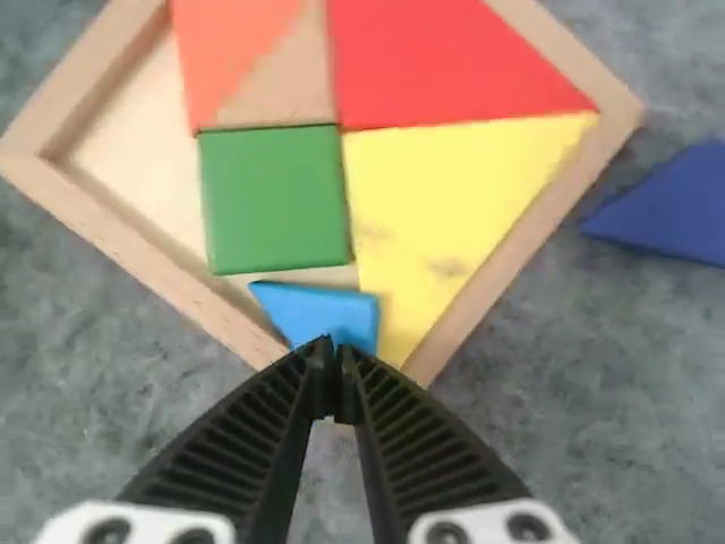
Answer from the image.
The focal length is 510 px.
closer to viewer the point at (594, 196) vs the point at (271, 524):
the point at (271, 524)
